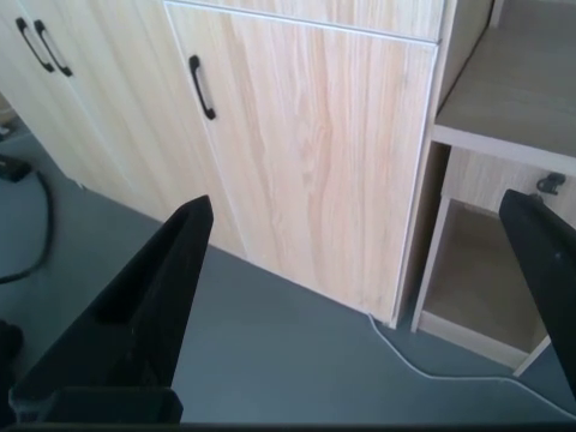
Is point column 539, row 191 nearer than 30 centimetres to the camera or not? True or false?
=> False.
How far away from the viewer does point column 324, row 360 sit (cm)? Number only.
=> 93
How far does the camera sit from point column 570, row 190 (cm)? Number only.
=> 47
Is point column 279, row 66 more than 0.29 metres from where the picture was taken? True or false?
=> True.
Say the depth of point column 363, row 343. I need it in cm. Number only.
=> 94
